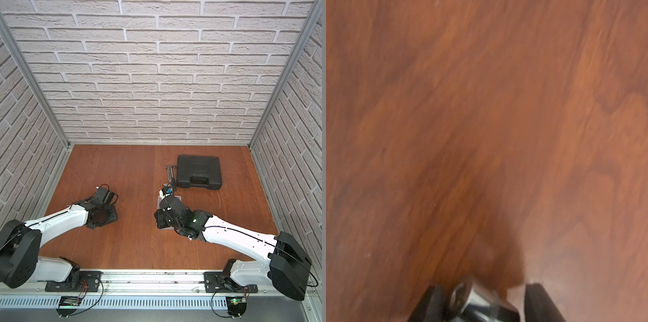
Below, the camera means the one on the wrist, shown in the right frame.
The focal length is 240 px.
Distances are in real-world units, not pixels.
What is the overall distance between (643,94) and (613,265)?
71mm

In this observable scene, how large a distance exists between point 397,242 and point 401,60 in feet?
0.203

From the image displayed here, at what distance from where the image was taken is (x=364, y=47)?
0.079m

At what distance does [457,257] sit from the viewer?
0.315 feet

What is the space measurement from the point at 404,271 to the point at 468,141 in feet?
0.174

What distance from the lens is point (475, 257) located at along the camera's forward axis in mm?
97

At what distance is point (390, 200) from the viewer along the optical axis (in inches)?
3.47

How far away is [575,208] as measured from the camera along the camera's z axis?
101 millimetres

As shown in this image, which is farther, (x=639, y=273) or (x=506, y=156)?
(x=639, y=273)

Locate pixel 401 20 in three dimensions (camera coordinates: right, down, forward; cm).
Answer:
(-2.9, -4.4, 7.9)

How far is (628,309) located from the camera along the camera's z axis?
0.379ft

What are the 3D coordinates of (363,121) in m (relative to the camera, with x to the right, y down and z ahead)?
(-0.043, -0.013, 0.082)

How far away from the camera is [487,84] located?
0.285 ft

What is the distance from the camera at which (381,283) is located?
93mm

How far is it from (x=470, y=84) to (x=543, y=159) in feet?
0.129

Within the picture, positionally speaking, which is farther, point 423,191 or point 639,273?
point 639,273

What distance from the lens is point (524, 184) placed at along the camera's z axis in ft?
0.314

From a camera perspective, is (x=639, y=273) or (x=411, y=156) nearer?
(x=411, y=156)

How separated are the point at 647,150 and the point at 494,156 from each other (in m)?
0.067

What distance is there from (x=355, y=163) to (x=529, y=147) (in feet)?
0.208

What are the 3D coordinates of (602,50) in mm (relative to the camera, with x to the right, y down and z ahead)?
(45, -40, 92)
